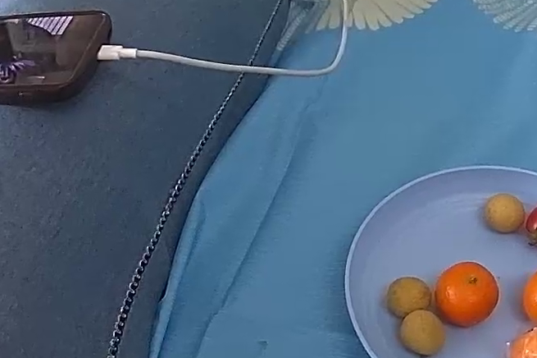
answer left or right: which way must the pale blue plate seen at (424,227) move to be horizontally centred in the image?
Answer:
left
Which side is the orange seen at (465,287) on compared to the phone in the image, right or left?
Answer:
right
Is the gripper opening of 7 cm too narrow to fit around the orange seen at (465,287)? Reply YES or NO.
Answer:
NO.
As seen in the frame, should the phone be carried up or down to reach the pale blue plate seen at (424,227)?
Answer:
down
